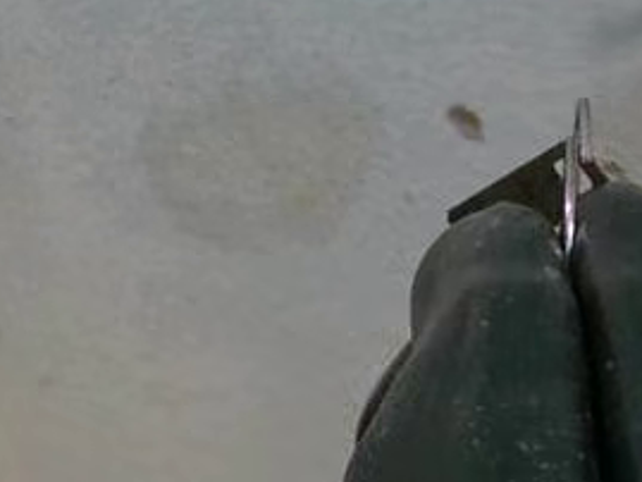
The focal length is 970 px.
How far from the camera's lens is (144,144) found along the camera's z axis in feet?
0.876

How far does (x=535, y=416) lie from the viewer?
0.203 ft

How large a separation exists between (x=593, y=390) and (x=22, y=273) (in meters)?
0.274

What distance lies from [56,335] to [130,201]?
0.210 feet

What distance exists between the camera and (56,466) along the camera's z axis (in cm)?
35.0

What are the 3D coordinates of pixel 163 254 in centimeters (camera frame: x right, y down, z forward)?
(-4.2, 0.3, 27.9)

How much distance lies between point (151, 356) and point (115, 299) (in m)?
0.020

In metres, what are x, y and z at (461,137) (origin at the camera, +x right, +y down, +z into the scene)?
(0.030, -0.023, 0.207)

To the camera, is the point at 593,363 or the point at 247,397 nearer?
the point at 593,363

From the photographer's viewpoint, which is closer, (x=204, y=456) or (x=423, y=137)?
(x=423, y=137)

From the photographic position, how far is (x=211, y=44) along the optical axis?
0.239 meters

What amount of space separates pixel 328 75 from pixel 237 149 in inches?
1.46

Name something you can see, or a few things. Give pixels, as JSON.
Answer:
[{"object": "thin metal key ring", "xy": [571, 172]}]

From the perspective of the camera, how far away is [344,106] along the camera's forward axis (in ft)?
0.729

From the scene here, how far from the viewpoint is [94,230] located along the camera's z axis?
292 mm

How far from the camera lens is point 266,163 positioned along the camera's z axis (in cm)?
24.3

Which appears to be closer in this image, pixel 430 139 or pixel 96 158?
pixel 430 139

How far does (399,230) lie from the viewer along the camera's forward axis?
0.226m
